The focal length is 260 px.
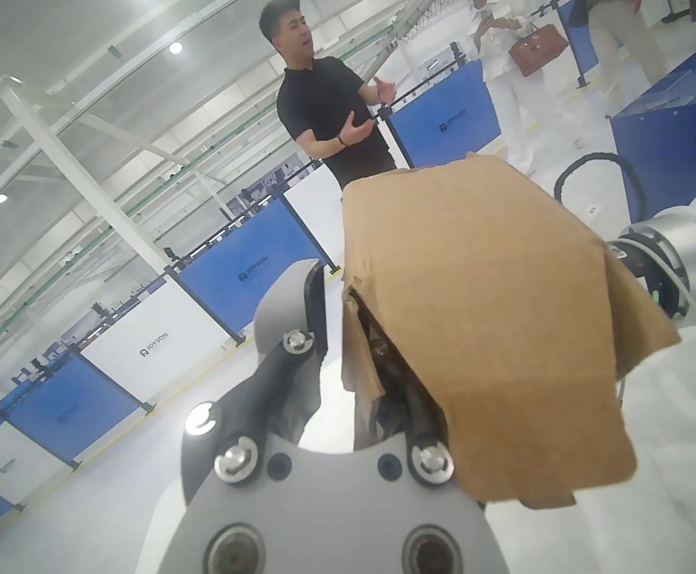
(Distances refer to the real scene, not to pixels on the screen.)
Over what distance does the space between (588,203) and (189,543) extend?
7.187 ft

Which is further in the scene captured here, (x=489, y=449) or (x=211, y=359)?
(x=211, y=359)

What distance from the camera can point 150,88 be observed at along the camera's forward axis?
10.848ft

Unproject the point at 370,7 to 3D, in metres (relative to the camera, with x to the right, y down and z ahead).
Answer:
(0.590, -5.053, 4.363)

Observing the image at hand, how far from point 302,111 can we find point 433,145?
2.399 metres

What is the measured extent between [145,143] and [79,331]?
2.991 m

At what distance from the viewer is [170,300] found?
3.009 meters

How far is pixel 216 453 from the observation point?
0.202 feet

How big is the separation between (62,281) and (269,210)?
12.152ft

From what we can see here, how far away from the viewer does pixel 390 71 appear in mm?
4720

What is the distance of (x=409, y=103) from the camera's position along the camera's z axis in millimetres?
2884

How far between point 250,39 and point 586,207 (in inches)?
192.04

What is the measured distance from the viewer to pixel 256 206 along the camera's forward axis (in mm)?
2959

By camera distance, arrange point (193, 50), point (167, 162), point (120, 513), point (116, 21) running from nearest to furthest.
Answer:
point (120, 513)
point (116, 21)
point (193, 50)
point (167, 162)

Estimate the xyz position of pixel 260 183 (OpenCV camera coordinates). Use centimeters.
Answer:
(-148.1, -197.9, 492.3)

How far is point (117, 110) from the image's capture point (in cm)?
319.6

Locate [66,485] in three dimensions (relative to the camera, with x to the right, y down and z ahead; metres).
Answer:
(-3.448, 2.518, 2.899)

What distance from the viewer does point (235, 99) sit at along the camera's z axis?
451.3 cm

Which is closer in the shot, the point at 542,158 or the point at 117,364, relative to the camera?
the point at 542,158

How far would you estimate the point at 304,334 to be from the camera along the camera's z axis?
92mm

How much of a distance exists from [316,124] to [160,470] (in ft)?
9.294

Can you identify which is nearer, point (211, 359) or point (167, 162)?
point (211, 359)

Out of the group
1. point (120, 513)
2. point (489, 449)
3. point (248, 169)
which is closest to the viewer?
point (489, 449)
